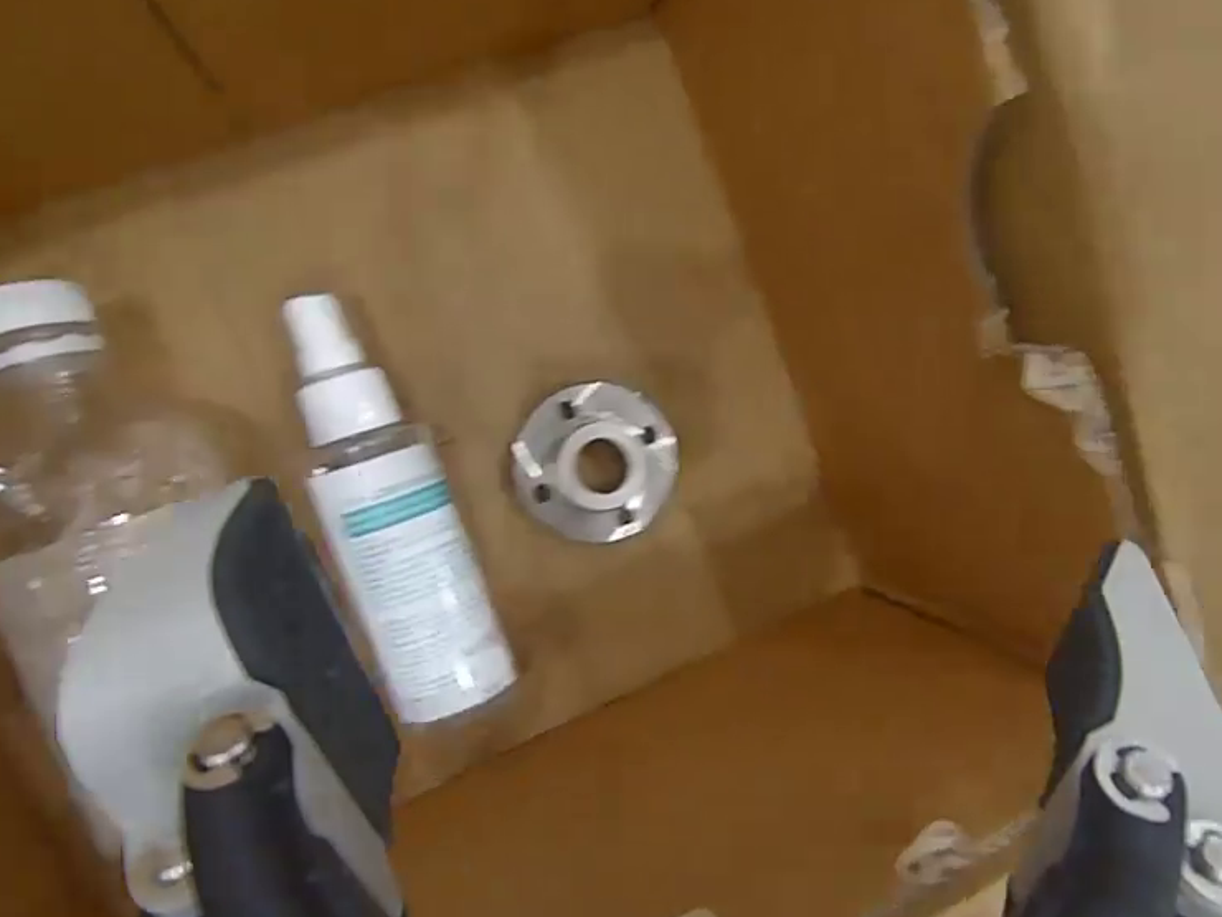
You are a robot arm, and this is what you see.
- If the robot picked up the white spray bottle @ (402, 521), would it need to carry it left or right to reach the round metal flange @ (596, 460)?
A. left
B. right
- B
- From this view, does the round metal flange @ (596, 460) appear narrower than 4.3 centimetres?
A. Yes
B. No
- B
